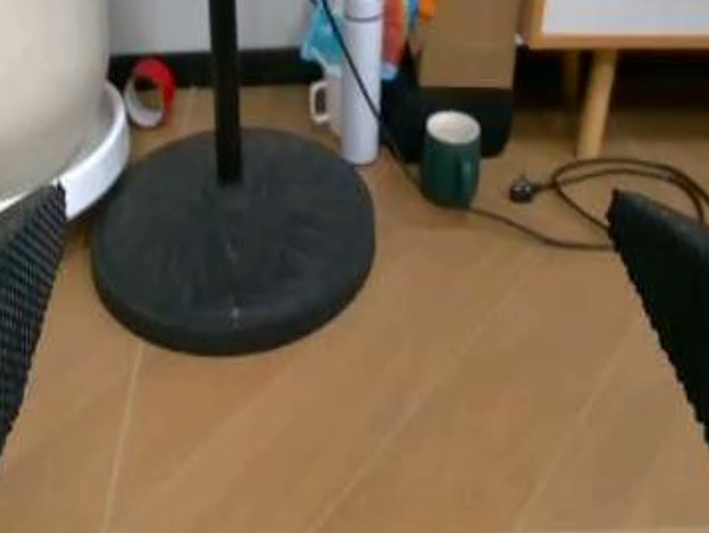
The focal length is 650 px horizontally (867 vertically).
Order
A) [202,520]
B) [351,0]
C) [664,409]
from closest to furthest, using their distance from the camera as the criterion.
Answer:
1. [202,520]
2. [664,409]
3. [351,0]

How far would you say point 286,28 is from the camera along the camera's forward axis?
4.162 feet

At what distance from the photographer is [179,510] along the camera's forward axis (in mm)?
655

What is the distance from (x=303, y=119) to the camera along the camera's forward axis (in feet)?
3.974

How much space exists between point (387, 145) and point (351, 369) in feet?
1.403

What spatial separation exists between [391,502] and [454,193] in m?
0.422

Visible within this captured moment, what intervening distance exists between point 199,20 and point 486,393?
31.86 inches

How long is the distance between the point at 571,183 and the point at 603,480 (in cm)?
46.3

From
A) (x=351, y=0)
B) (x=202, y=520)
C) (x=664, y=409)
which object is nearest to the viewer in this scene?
(x=202, y=520)

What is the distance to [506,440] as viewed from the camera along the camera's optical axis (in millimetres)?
741

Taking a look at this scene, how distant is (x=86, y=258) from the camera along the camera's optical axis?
90.8 cm

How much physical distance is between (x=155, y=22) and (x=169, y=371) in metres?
0.676

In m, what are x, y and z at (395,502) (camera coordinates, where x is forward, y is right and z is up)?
(0.680, 0.038, -0.178)

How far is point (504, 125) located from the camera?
1091 millimetres

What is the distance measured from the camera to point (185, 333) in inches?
30.63

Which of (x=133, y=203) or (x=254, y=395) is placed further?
(x=133, y=203)

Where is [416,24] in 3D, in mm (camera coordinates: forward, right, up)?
(1091, 104, 308)

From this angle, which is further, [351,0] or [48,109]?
[351,0]

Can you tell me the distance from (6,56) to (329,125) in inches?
22.59

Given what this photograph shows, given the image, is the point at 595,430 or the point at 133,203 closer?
the point at 595,430

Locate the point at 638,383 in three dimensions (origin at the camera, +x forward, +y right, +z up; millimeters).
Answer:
(811, 329, -100)

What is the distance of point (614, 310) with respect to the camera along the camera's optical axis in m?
0.894

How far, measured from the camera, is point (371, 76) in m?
1.037
